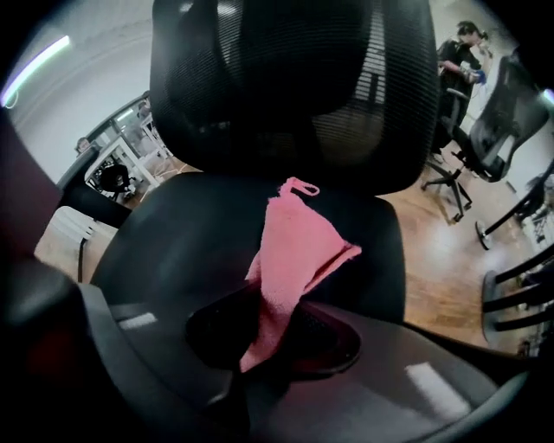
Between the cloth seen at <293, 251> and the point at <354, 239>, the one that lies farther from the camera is the point at <354, 239>.
